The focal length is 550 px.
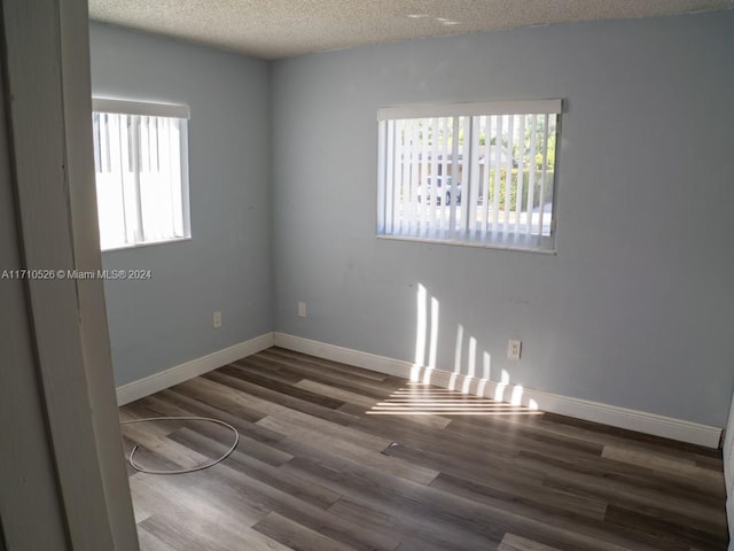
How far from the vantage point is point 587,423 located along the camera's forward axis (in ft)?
11.0

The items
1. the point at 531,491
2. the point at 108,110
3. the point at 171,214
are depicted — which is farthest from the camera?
the point at 171,214

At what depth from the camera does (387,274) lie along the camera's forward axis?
402 cm

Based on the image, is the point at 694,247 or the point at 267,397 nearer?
the point at 694,247

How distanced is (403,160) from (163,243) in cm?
173

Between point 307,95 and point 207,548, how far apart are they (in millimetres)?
3154

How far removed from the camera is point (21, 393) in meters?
0.42

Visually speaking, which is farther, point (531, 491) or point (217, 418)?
point (217, 418)

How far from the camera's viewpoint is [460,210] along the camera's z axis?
12.0ft

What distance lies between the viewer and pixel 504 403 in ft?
11.9

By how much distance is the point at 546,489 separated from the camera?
2672mm

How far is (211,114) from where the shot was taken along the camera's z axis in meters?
3.92

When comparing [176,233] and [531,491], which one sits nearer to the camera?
[531,491]

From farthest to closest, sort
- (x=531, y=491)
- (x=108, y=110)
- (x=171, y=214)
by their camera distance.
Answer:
1. (x=171, y=214)
2. (x=108, y=110)
3. (x=531, y=491)

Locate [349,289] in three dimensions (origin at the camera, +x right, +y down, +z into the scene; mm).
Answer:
(-137, 110, 4234)

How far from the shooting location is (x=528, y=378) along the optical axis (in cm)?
355

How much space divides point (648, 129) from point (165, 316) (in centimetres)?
321

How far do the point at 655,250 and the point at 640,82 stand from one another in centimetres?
92

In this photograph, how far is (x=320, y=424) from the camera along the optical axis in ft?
10.9

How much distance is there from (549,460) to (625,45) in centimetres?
228

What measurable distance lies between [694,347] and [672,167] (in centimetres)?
100

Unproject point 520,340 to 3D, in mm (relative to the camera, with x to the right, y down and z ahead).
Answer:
(983, 416, 3539)

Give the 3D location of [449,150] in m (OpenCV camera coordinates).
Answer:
(0.54, -0.82, 3.62)
